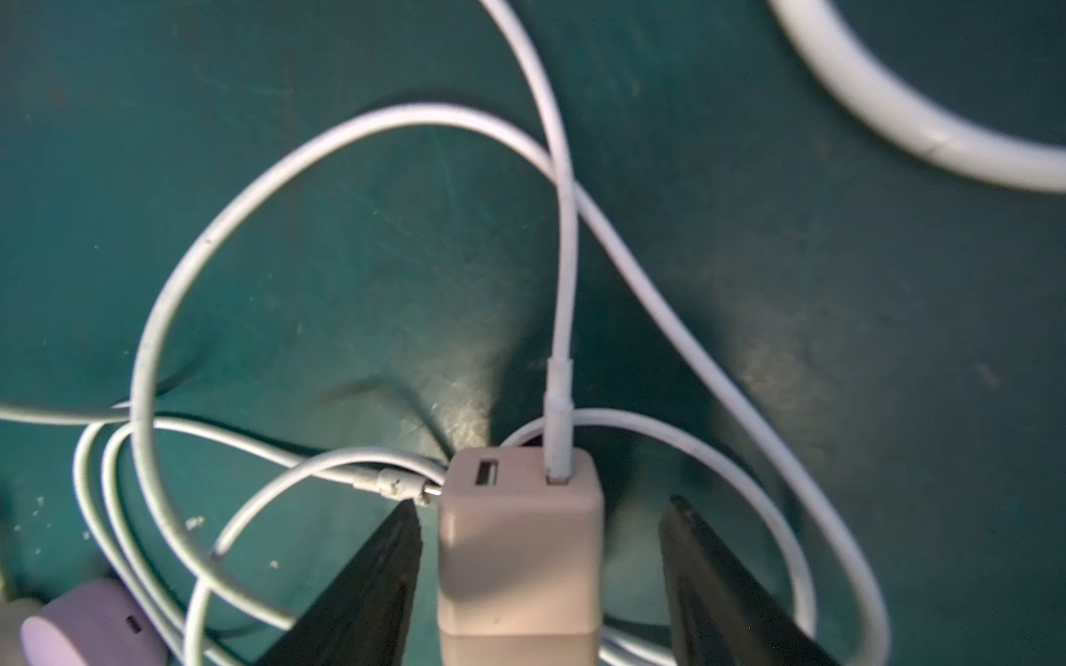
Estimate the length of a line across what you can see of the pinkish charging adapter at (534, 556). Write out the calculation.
Actual size ~ 3.7 cm
Edge pixels: (438, 556), (602, 556)
Size in pixels = 602 - 438 = 164 px
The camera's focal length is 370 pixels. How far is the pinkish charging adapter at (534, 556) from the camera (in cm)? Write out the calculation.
Depth = focal length * actual size / size in pixels = 370 * 3.7 / 164 = 8.3 cm
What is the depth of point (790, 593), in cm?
10.6
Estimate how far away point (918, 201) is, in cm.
8.4
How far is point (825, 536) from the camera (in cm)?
10.1
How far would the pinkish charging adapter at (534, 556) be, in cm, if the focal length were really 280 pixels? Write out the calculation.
Depth = focal length * actual size / size in pixels = 280 * 3.7 / 164 = 6.3 cm
